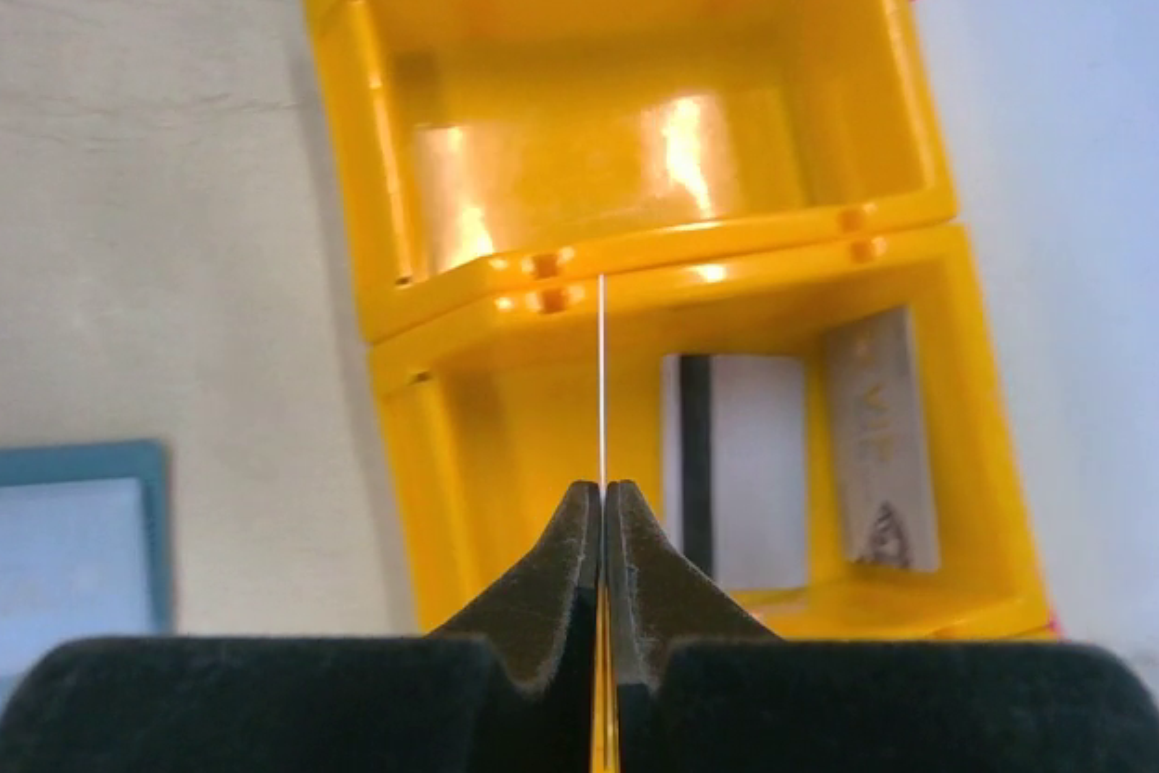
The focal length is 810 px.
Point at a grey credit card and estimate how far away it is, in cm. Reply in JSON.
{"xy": [872, 374], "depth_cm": 27.1}
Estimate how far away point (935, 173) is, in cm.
23.2
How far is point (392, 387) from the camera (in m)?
0.243
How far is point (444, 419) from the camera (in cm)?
24.0
